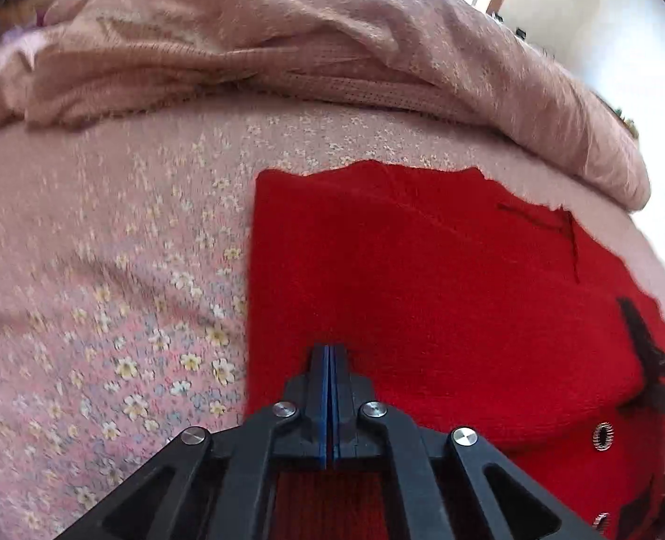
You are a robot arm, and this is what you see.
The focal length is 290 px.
Locate a pink floral sheet and estimate the distance from the camera (cm). (Use "absent" if it's out of view.) Answer: (94, 292), 12 cm
